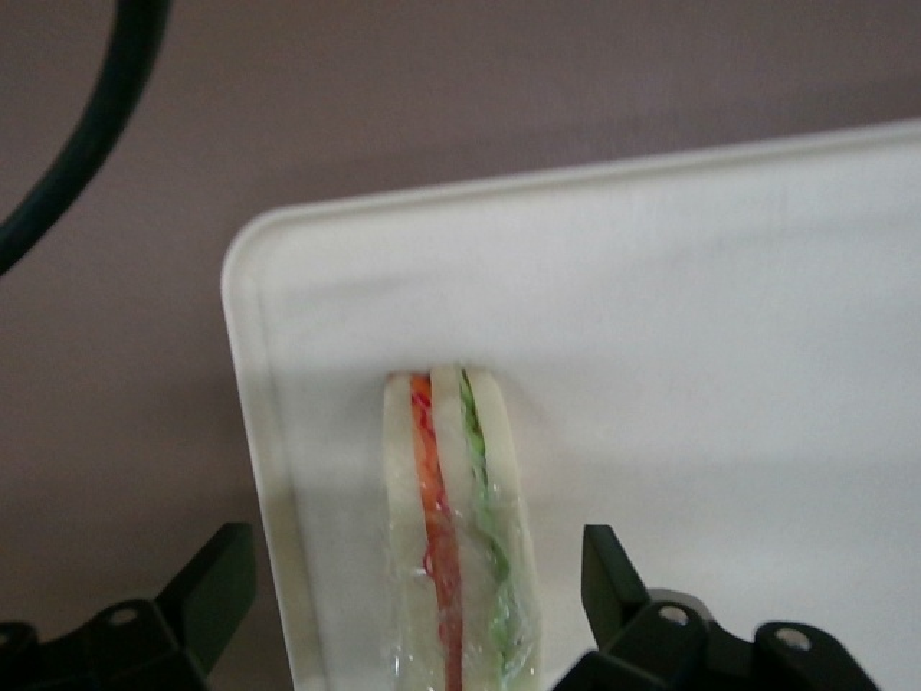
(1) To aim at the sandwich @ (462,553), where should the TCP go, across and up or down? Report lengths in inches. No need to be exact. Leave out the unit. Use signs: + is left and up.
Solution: (0, -1)
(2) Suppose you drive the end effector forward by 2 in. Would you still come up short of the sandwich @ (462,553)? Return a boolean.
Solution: False
